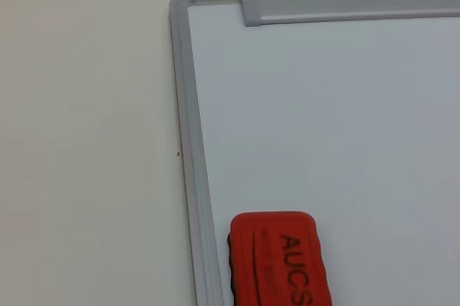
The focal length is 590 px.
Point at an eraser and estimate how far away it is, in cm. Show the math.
Position in the image: (284, 295)
Opposite edges: (234, 302), (330, 292)
Apparent size = √((330 - 234)² + (302 - 292)²) = 97 px
Real size ≈ 5.7 cm
Depth = focal length · real size / apparent size = 590 · 5.7 / 97 = 34.7 cm
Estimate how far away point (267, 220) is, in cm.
38.3
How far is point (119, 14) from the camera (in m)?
0.56
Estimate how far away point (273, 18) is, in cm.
54.3
